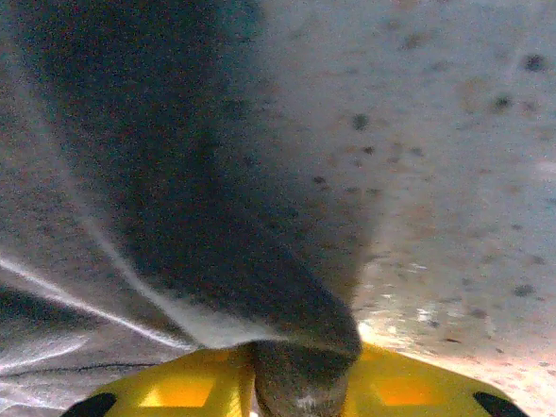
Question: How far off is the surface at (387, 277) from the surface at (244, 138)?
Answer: 1.5 inches

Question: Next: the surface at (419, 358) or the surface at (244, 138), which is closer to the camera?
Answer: The surface at (244, 138)

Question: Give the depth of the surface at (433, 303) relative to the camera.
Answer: 2.9 inches

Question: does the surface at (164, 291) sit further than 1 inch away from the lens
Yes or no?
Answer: Yes

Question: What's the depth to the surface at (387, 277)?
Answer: 2.8 inches

